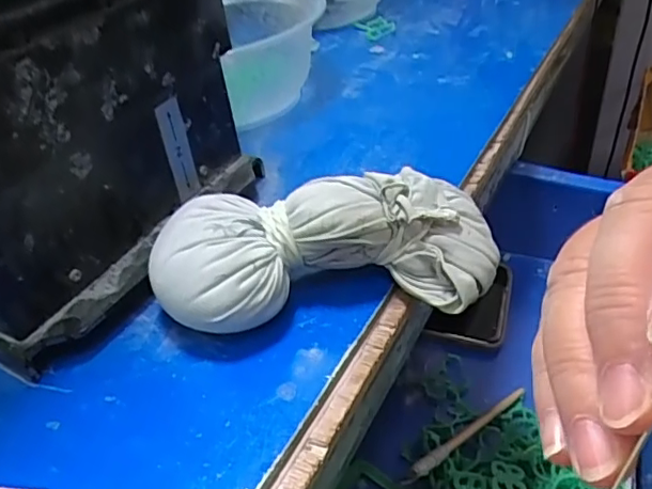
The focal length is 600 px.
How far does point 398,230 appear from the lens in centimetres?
24.4

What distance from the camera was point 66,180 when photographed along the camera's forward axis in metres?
0.236

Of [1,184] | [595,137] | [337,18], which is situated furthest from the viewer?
[595,137]

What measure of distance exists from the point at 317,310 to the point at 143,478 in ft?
0.305

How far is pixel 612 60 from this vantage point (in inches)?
35.22

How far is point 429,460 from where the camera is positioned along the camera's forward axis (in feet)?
1.051

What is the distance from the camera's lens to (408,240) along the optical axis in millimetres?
245

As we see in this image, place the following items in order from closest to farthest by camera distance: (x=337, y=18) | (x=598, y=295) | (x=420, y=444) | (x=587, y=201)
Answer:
(x=598, y=295), (x=420, y=444), (x=587, y=201), (x=337, y=18)

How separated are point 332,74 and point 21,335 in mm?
274

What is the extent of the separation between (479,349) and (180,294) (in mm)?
240

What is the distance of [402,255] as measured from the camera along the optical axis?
0.249 m

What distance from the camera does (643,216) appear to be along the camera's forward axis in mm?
119

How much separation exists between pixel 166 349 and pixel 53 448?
2.13 inches

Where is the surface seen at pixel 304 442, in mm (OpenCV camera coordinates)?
(-8, 70, 213)

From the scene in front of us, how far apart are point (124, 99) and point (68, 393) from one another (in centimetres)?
11.9

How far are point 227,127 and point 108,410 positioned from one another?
0.500 feet

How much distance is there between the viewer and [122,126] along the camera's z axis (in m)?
0.250

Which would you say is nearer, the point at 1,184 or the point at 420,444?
the point at 1,184

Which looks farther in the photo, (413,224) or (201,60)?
(201,60)

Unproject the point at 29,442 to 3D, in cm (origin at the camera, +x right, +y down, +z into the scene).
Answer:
(-10.8, 7.2, 22.0)

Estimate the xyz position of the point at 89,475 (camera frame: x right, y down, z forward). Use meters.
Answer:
(-0.081, 0.079, 0.206)

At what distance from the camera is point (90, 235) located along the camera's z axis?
0.833 feet
